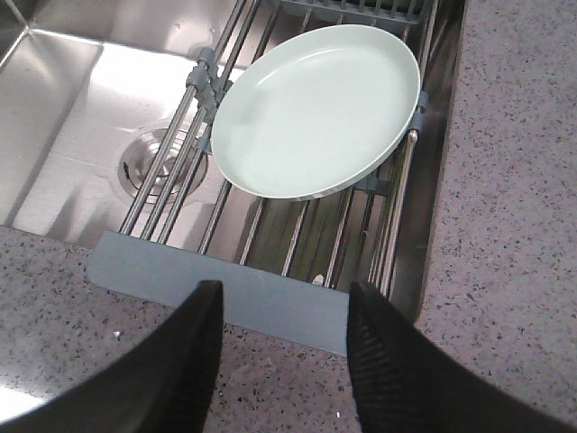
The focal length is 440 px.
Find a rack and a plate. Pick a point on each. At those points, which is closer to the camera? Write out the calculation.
Rack: pixel (263, 301), depth ≈ 24.7 cm
Plate: pixel (315, 108), depth ≈ 38.5 cm
Comparison: 24.7 < 38.5
Closer to the camera: rack
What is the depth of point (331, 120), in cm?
37.1
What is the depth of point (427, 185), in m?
0.299
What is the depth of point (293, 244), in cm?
35.7
